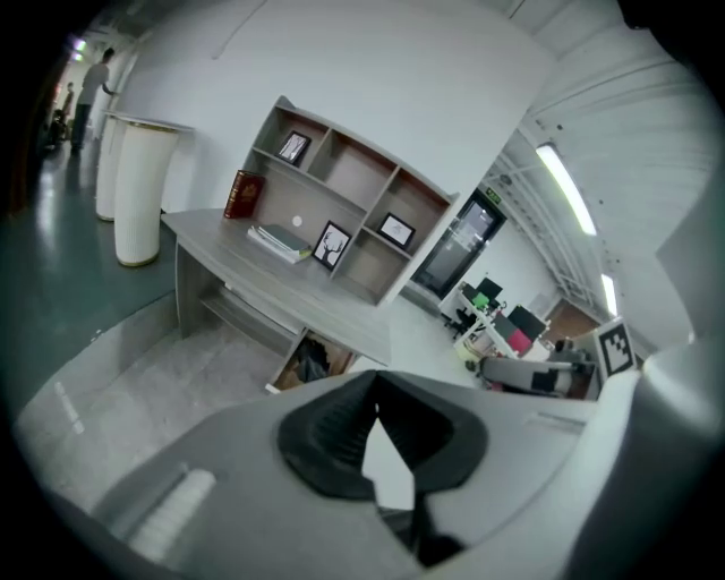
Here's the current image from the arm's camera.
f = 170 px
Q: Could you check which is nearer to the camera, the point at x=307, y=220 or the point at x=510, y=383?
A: The point at x=510, y=383
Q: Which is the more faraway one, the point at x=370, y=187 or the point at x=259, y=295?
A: The point at x=370, y=187
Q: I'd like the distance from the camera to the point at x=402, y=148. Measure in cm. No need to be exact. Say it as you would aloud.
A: Sixty-four centimetres
